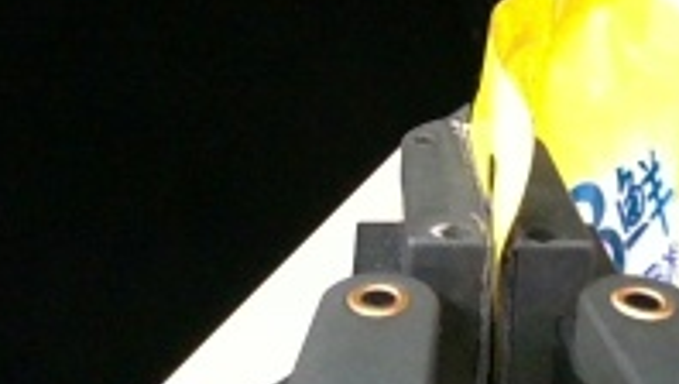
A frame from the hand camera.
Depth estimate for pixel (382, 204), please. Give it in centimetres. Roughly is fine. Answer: About 52 cm from the camera.
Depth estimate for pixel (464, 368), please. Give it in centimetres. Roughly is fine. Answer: About 8 cm from the camera.
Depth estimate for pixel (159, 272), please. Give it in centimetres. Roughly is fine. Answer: About 108 cm from the camera.
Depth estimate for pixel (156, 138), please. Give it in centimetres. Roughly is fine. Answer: About 104 cm from the camera.
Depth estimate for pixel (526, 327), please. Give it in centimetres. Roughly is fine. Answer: About 8 cm from the camera.
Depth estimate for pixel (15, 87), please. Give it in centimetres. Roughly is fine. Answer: About 92 cm from the camera.
